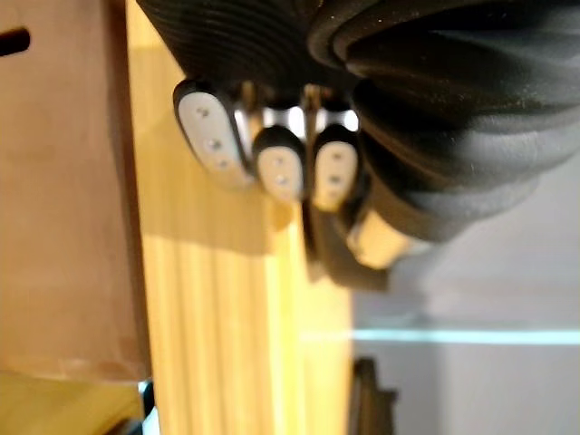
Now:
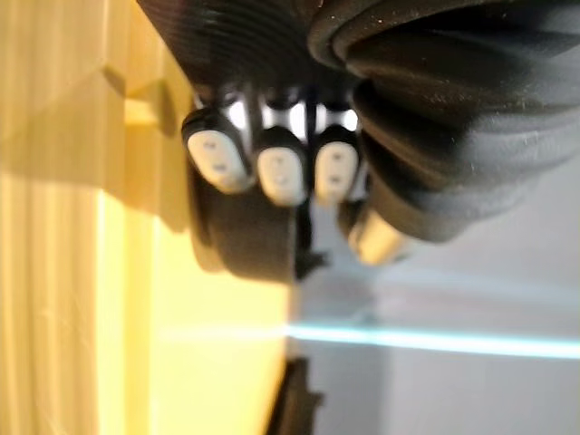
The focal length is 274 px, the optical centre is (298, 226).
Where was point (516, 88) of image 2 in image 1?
on the gripper
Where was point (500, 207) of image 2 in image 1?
on the gripper
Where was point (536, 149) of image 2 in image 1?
on the gripper
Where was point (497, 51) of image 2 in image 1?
on the gripper
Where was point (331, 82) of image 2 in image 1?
on the gripper
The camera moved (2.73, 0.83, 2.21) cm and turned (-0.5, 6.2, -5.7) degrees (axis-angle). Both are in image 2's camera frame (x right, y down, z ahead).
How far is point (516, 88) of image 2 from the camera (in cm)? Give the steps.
Match in image 1: it moves with the camera, so can't triangulate
Depth ~ 4.5 cm
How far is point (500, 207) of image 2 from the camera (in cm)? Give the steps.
Match in image 1: it moves with the camera, so can't triangulate
Depth ~ 7.5 cm
